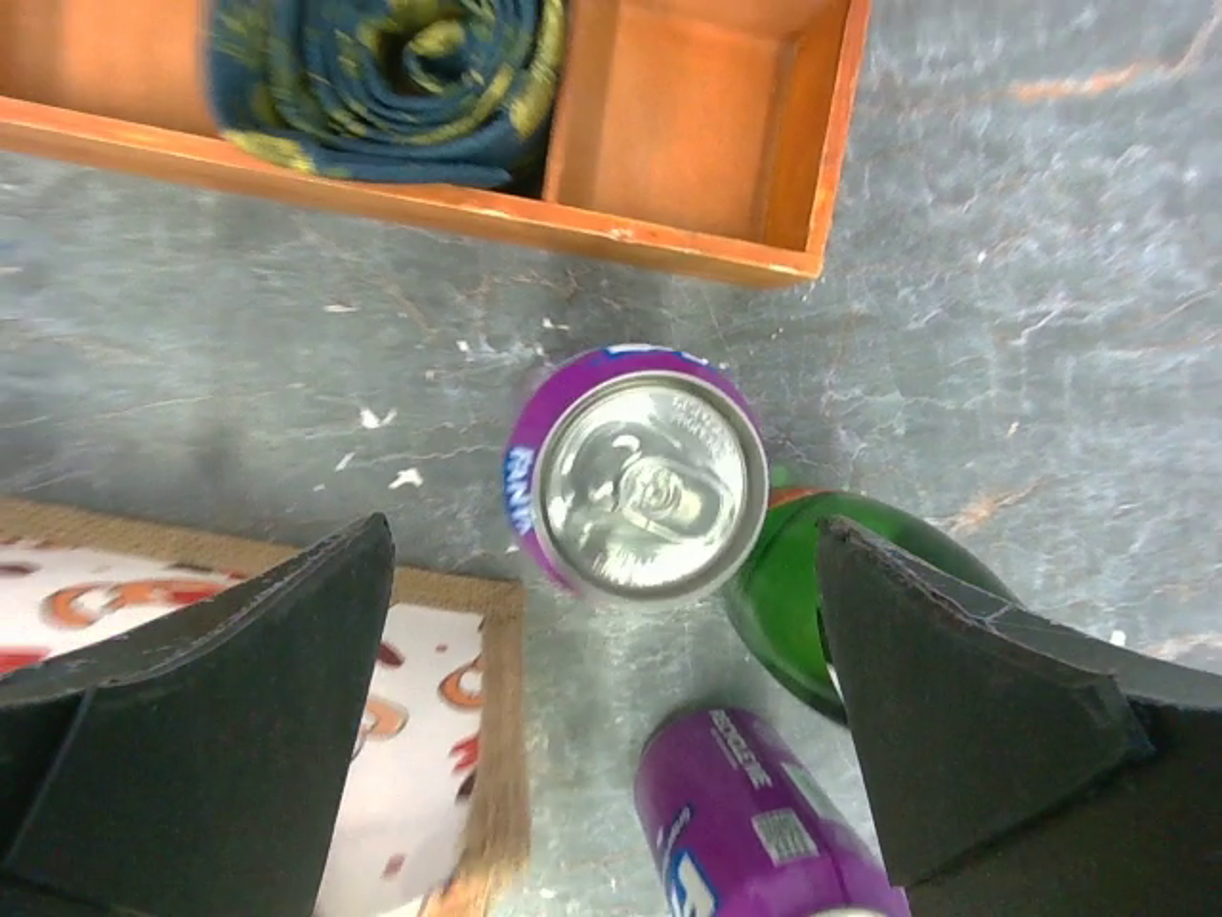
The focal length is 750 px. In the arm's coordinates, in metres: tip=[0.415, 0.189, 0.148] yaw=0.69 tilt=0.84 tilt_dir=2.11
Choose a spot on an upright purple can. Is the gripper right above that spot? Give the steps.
Upright purple can: at (640, 478)
Going straight down, the gripper lands at: (589, 530)
Offset right in the picture ≈ 0.012 m
Offset up in the picture ≈ 0.011 m
Picture right, in the arm's axes = (cos(yaw), sin(yaw)) = (cos(0.69), sin(0.69)) = (0.771, 0.637)
Picture up, in the arm's axes = (-sin(yaw), cos(yaw)) = (-0.637, 0.771)
Move = offset right × picture right + offset up × picture up = 0.012 × (0.771, 0.637) + 0.011 × (-0.637, 0.771) = (0.002, 0.016) m
Target = tip + move = (0.415, 0.189) + (0.002, 0.016) = (0.417, 0.205) m
Distance to move = √(0.002² + 0.016²) = 0.016 m
Lined up (within 0.02 m)? 0.016 < 0.02, so yes
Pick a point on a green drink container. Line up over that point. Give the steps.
Green drink container: at (785, 591)
Going straight down, the gripper lands at: (589, 530)
Offset right in the picture ≈ 0.063 m
Offset up in the picture ≈ -0.026 m
Picture right, in the arm's axes = (cos(yaw), sin(yaw)) = (cos(0.69), sin(0.69)) = (0.771, 0.637)
Picture up, in the arm's axes = (-sin(yaw), cos(yaw)) = (-0.637, 0.771)
Move = offset right × picture right + offset up × picture up = 0.063 × (0.771, 0.637) + (-0.026) × (-0.637, 0.771) = (0.065, 0.020) m
Target = tip + move = (0.415, 0.189) + (0.065, 0.020) = (0.480, 0.209) m
Distance to move = √(0.065² + 0.020²) = 0.068 m
Lined up before moving (within 0.02 m)? 0.068 ≥ 0.02, so no
